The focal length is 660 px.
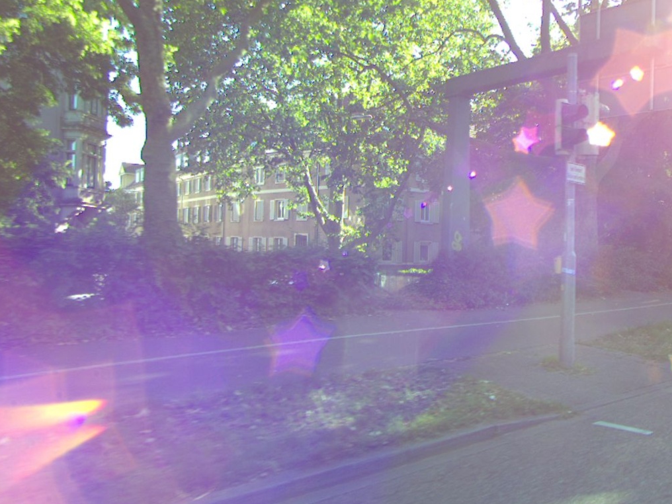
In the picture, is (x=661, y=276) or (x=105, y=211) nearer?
(x=105, y=211)

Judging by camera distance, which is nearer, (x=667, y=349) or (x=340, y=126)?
(x=667, y=349)

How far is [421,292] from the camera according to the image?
12.9 meters

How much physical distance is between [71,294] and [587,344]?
7444mm

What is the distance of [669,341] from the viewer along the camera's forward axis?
917 centimetres

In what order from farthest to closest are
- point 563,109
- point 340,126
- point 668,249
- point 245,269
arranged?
point 340,126, point 668,249, point 245,269, point 563,109

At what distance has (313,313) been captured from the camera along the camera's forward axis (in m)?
10.7

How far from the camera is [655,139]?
20.3 m

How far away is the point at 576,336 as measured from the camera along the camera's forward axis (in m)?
9.35

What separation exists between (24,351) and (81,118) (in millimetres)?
27790

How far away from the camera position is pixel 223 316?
9.86 m

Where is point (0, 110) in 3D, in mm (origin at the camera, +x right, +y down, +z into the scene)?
(-10344, -4218, 20688)

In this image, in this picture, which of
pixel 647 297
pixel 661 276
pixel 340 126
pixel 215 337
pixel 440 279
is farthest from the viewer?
pixel 340 126

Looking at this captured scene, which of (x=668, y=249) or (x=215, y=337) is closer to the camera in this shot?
(x=215, y=337)

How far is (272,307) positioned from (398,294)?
3578 millimetres

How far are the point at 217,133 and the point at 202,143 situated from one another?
197 cm

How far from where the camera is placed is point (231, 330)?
29.5ft

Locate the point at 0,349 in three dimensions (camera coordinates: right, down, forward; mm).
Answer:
(-3718, 1036, 7513)

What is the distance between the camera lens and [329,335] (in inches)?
350

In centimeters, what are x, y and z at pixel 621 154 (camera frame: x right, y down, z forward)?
(820, -269, 1842)

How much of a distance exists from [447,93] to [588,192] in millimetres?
5367

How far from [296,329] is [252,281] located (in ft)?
4.94

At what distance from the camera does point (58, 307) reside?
920 centimetres
